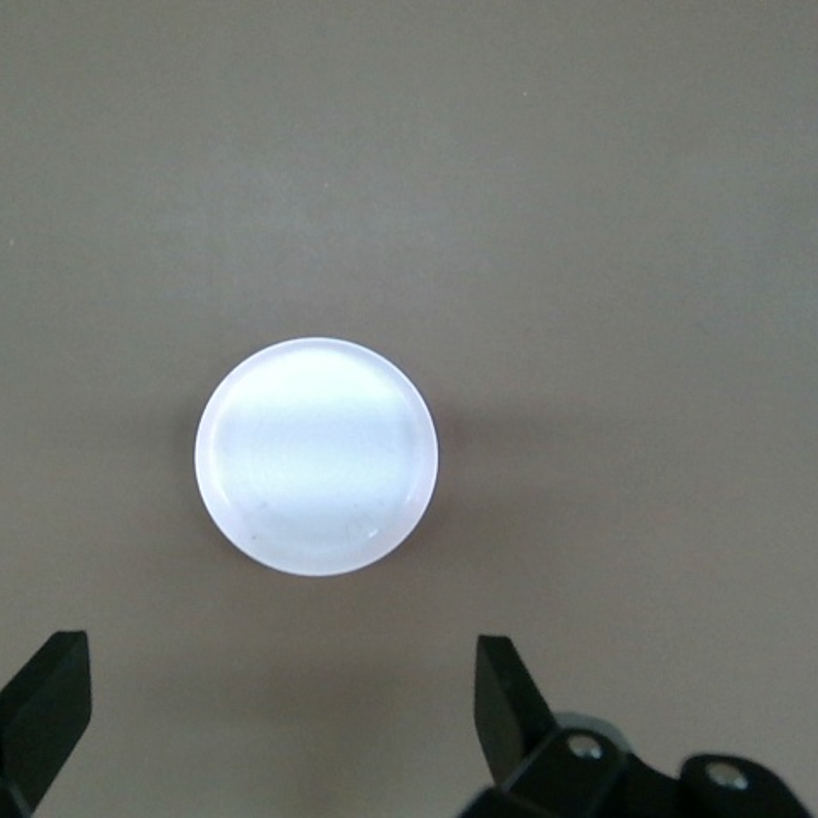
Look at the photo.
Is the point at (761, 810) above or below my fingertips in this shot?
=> below
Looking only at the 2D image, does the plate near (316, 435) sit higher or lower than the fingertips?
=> higher
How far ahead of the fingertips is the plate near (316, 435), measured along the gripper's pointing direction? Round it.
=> about 14 inches
